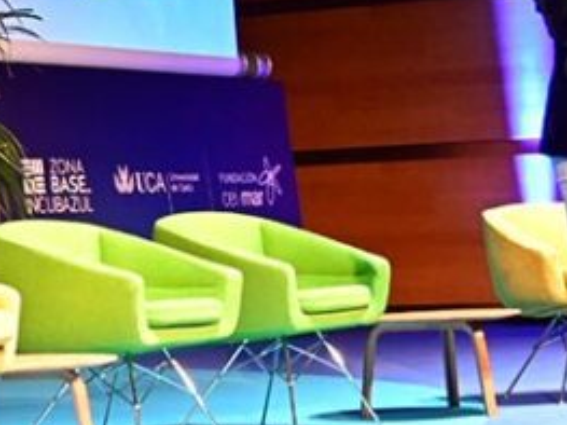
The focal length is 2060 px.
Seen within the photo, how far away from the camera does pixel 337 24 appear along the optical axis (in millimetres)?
10989

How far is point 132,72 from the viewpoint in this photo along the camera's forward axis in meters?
8.63

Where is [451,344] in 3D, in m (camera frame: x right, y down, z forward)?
(0.54, 0.42, 6.57)

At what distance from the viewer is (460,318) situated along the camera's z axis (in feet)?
20.3

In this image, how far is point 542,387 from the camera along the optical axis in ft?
23.2

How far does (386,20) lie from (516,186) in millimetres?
1132

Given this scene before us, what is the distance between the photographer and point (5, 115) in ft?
26.0

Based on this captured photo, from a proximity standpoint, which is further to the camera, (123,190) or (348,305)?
(123,190)

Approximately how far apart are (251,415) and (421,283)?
4187mm

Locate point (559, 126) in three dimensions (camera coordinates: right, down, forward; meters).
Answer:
(0.54, -0.17, 4.03)

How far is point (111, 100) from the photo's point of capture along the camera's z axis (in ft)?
27.9

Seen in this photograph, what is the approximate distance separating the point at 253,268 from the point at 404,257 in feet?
15.5

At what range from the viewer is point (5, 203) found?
7.21 metres

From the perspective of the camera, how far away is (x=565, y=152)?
4.02 metres

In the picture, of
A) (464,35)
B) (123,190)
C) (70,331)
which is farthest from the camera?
(464,35)

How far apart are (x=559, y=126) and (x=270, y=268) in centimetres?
224

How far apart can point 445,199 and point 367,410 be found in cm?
448

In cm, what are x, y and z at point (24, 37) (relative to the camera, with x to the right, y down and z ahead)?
(-98, -66, 780)

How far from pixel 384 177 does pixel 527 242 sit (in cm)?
433

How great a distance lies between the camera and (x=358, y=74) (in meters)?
10.9

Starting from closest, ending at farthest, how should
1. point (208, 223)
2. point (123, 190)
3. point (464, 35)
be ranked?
1. point (208, 223)
2. point (123, 190)
3. point (464, 35)

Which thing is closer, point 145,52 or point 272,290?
point 272,290

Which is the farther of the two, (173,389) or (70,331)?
(173,389)
